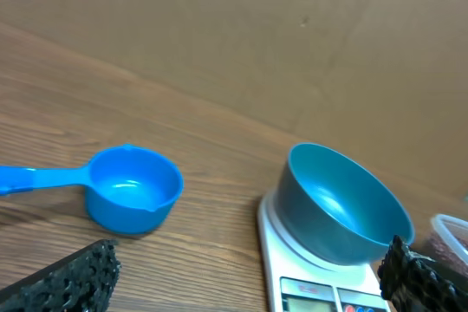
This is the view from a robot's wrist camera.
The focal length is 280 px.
How far away along the pointing direction is the small blue scoop from the gripper fingertips? [cm] Format: JSON
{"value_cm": 19.3}

Relative to where the hand is now, is the small blue scoop left or right? Format: JSON
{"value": "left"}

lateral offset of the blue bowl located at (342, 206) from the gripper fingers? [cm] Format: JSON Positive means right.
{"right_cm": 12.6}

Which direction, left or right, aligns the end effector with the white scale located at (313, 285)? Format: JSON
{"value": "right"}

Along the direction of approach, how far does the white scale lie ahead of the tips? [cm] Format: JSON
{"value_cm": 13.6}

